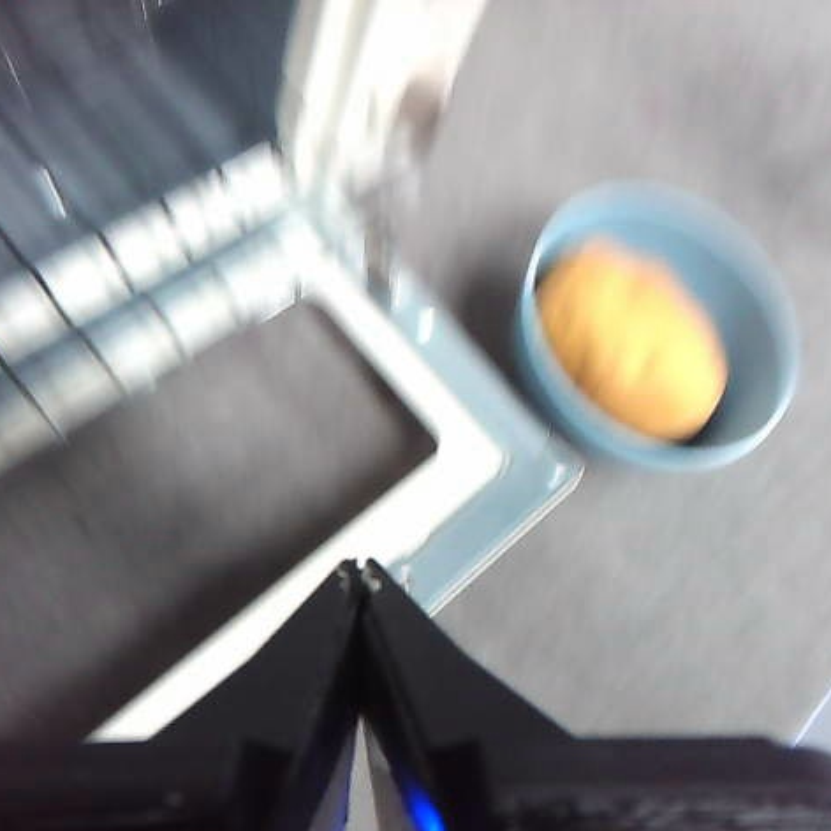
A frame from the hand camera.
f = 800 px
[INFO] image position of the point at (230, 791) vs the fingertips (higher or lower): Lower
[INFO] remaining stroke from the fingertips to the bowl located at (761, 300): 24 centimetres
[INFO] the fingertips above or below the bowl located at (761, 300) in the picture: Below
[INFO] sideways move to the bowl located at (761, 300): Right: 18 centimetres
